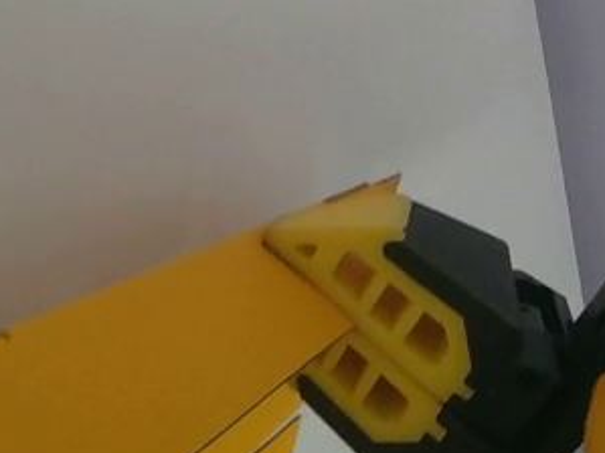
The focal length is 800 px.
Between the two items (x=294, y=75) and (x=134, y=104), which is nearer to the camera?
(x=134, y=104)

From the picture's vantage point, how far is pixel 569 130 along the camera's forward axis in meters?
0.73

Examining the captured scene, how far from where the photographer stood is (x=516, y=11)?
2.187 feet

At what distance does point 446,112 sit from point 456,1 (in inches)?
3.44

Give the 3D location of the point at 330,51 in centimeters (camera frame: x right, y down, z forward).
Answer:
(1.5, -9.6, 43.0)

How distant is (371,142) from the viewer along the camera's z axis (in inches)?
18.18

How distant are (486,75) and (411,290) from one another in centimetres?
44.7

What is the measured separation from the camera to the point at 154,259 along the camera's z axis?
316 mm

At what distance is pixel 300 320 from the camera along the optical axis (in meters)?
0.19

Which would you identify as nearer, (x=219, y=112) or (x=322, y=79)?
(x=219, y=112)

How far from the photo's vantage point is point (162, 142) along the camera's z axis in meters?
0.32

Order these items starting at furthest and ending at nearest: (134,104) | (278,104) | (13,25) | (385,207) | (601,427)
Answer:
(278,104) → (134,104) → (13,25) → (385,207) → (601,427)

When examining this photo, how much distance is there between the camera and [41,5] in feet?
0.89

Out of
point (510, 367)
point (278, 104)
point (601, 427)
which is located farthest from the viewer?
point (278, 104)

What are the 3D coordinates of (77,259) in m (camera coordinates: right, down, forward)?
(-0.081, 0.012, 0.283)

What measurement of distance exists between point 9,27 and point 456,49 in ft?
1.22

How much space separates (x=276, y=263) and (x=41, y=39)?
131 millimetres

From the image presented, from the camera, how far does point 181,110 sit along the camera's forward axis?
33.3cm

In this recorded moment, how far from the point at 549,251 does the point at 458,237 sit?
51.6cm

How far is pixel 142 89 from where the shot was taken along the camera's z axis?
1.031ft

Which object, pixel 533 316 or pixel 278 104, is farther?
pixel 278 104

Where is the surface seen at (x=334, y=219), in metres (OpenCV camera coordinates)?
(0.008, -0.002, 0.208)

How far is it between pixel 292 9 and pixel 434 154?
16.4 cm
